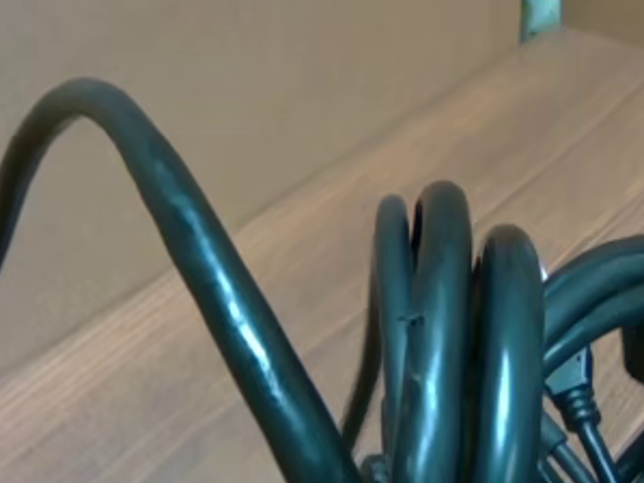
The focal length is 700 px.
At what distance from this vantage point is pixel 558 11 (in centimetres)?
84.2

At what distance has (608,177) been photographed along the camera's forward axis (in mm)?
601

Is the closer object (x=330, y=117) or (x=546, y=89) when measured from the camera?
(x=330, y=117)

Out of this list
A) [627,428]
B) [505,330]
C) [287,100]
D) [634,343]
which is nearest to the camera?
[505,330]

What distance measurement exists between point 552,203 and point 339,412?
10.48 inches

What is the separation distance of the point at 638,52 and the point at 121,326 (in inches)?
24.41

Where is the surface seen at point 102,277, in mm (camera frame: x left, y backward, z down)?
(166, -578, 28)

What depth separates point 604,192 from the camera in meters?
0.586

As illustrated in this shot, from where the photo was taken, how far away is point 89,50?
0.500 metres

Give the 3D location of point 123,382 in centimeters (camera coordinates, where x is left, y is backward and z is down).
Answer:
(13.7, -52.6, 10.0)

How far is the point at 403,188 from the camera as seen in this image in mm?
639

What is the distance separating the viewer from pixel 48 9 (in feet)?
1.553

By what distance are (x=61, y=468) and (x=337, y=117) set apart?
371 millimetres

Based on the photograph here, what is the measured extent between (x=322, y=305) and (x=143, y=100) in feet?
0.650

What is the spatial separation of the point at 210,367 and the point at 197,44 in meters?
0.239

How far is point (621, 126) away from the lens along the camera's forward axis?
2.164ft

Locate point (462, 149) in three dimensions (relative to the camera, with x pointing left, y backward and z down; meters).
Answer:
(-0.137, -0.674, -0.090)

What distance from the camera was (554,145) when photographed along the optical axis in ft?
2.144

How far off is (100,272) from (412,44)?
0.362 m

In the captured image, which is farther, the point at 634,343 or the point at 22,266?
the point at 22,266

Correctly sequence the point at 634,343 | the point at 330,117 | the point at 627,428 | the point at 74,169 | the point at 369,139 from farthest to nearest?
the point at 369,139 → the point at 330,117 → the point at 74,169 → the point at 627,428 → the point at 634,343

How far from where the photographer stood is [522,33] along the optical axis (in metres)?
0.830

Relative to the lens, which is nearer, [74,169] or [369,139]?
[74,169]
